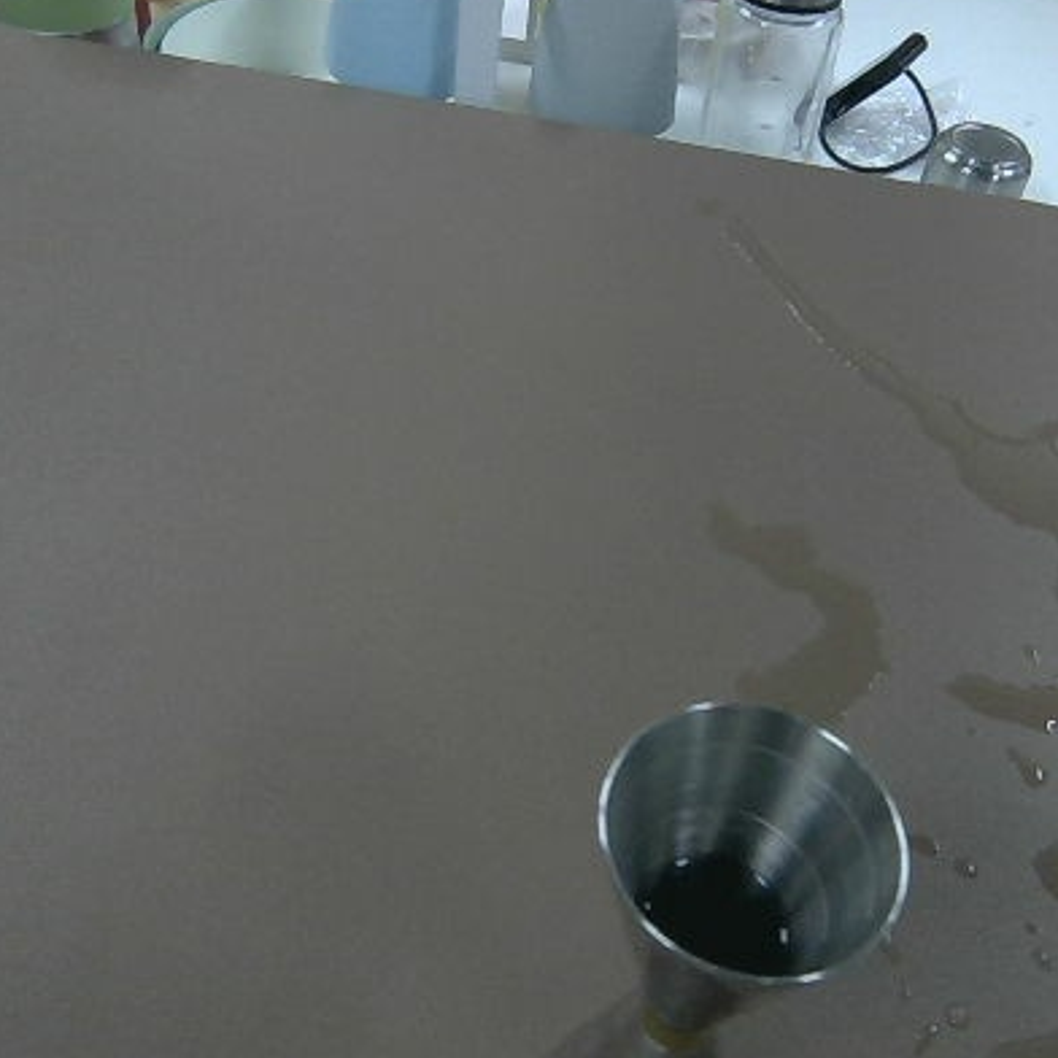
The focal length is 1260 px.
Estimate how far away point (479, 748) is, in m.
0.330
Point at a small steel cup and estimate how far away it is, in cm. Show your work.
Location: (754, 843)
Opposite edges: (680, 712), (801, 983)
Apparent size = sqrt((801 - 680)**2 + (983 - 712)**2) = 297 px
Actual size ~ 4.8 cm
Distance from the camera = focal length * actual size / apparent size = 1260 * 4.8 / 297 = 20.4 cm
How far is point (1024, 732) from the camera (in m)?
0.353
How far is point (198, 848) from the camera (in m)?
0.302
